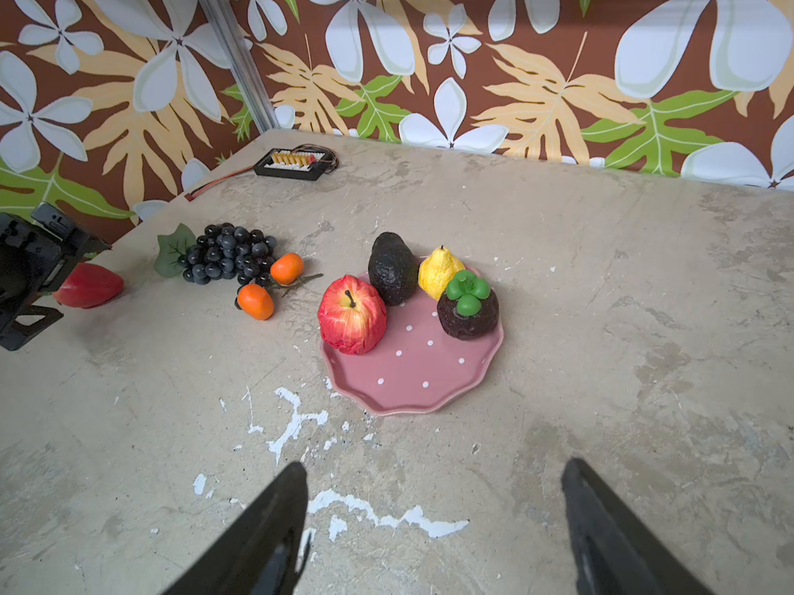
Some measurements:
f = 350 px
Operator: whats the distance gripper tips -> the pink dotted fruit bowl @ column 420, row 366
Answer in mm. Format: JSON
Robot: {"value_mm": 268}
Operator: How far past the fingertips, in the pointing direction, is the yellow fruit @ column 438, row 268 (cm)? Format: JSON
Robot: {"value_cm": 28.1}
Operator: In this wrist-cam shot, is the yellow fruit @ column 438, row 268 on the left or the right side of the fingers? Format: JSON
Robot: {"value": "right"}
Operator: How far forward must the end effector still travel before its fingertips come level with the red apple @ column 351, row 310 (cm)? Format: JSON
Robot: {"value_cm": 22.7}
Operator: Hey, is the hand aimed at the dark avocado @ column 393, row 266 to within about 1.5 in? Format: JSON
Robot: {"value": false}
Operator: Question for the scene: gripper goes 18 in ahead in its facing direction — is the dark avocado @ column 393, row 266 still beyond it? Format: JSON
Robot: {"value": false}
